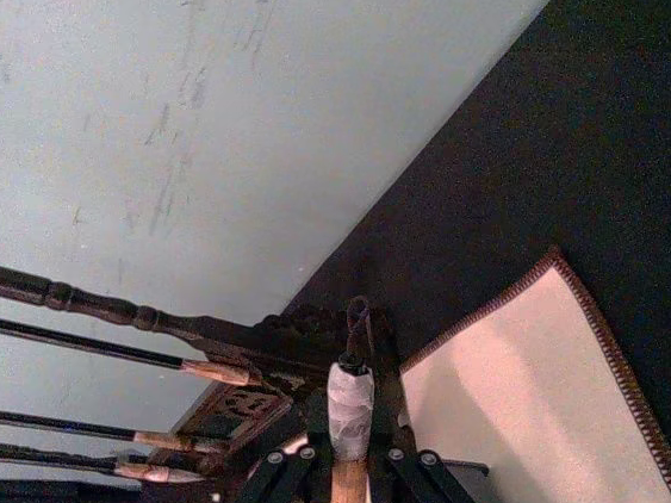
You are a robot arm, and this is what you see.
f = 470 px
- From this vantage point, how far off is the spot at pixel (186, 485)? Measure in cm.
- 43.1 centimetres
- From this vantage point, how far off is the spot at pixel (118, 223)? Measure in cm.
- 40.8 centimetres
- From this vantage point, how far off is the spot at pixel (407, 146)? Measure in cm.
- 36.8 centimetres
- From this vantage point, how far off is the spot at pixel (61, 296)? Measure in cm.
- 21.5 centimetres
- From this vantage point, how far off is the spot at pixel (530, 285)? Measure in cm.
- 23.6 centimetres
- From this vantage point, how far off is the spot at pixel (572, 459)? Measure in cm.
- 19.2 centimetres
